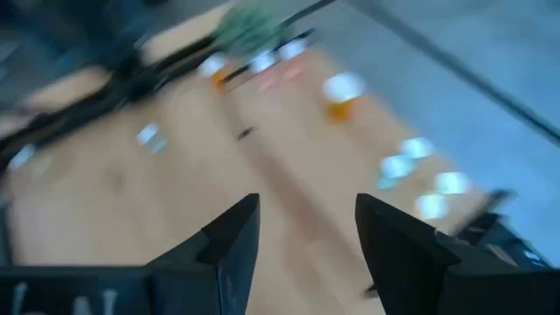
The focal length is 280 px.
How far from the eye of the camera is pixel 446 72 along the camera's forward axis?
158.7 cm

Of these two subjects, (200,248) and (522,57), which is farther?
(522,57)

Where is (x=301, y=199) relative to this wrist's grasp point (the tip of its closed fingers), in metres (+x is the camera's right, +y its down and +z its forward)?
(0.037, 0.067, 0.448)

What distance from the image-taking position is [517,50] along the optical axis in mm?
1613

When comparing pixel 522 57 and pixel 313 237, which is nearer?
pixel 313 237

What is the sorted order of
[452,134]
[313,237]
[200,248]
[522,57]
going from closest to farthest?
[200,248] < [313,237] < [452,134] < [522,57]

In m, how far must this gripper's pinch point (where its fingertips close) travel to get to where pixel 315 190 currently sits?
0.307

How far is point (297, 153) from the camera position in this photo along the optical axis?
0.441 metres

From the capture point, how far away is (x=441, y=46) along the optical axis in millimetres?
1675

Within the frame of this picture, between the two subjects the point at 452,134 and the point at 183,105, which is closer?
the point at 183,105

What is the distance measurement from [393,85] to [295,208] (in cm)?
129.5

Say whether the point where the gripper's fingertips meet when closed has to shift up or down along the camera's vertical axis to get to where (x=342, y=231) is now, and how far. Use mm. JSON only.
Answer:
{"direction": "down", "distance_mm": 84}

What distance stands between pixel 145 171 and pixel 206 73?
11.73 inches

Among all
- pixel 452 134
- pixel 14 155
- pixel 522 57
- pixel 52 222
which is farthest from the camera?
pixel 522 57

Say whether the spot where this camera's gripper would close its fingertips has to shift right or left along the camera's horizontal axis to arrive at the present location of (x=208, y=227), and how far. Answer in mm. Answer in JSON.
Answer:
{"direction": "left", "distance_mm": 29}

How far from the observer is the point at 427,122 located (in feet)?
4.747

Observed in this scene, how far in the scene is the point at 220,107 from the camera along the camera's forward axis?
67.9 centimetres

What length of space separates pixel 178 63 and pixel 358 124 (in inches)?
20.64

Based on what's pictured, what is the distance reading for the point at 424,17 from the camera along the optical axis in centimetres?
179.7

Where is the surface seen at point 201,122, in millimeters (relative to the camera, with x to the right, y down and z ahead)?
(-178, -77, 661)

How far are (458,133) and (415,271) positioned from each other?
161.0 cm

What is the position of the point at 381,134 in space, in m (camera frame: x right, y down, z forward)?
(0.162, -0.034, 0.439)

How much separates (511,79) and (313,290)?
1734mm

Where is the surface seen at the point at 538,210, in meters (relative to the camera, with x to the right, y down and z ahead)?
(1.136, 0.238, 1.211)

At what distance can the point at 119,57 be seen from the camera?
64.5 centimetres

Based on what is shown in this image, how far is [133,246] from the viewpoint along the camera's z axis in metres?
0.539

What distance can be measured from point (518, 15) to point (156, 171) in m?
2.285
